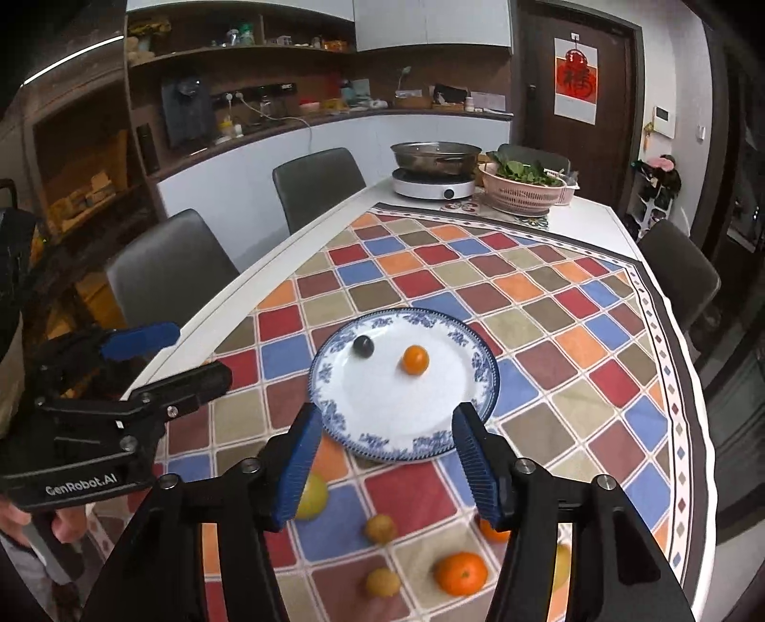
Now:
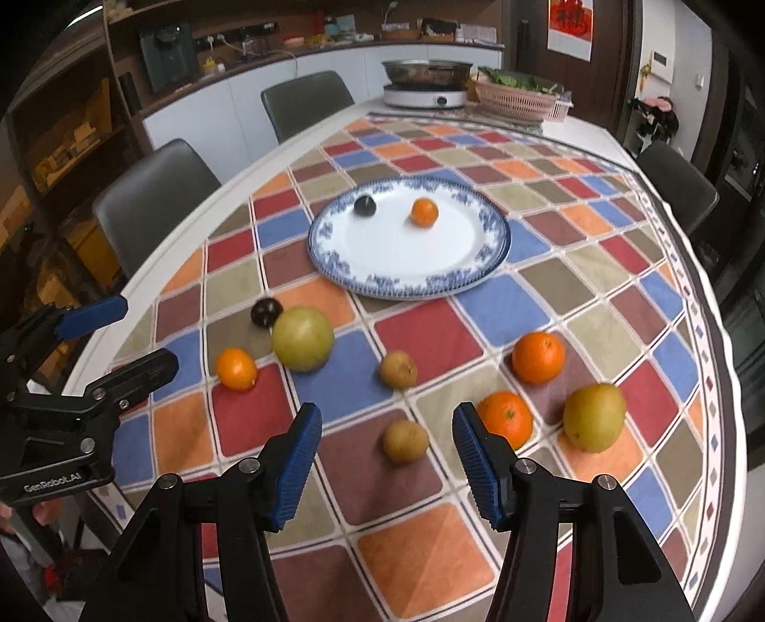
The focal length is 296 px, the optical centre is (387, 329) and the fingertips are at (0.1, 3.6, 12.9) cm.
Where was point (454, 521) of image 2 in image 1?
out of view
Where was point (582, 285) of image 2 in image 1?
[564, 432]
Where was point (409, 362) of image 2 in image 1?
[391, 524]
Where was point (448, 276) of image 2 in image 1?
[434, 438]
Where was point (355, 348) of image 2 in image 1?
[346, 499]
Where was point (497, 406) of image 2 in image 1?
[455, 568]
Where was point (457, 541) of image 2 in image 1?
out of view
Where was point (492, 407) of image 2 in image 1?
[451, 568]
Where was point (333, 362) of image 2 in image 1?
[326, 512]
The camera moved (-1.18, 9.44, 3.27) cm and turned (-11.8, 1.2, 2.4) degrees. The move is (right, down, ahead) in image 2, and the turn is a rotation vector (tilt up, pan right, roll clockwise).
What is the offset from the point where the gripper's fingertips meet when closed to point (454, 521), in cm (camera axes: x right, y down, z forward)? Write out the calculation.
Same point in image 1: out of view, so can't triangulate
Depth ~ 15.6 cm
Right of the camera ~ 4.3 cm
Down from the camera ~ 12.2 cm
Offset = (right, down, depth) - fingertips = (4.3, 12.2, 15.6) - (0.1, 3.6, 12.9) = (4.2, 8.6, 2.7) cm
Between the fingers? no
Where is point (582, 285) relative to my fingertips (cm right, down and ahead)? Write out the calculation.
Same point in image 1: (564, 432)
Lens distortion: too large to triangulate
Depth ~ 25.8 cm
Right of the camera ~ 20.5 cm
Down from the camera ~ -4.7 cm
Offset = (right, down, depth) - fingertips = (20.5, -4.7, 25.8) - (0.1, 3.6, 12.9) = (20.4, -8.3, 12.9) cm
Between the fingers? no
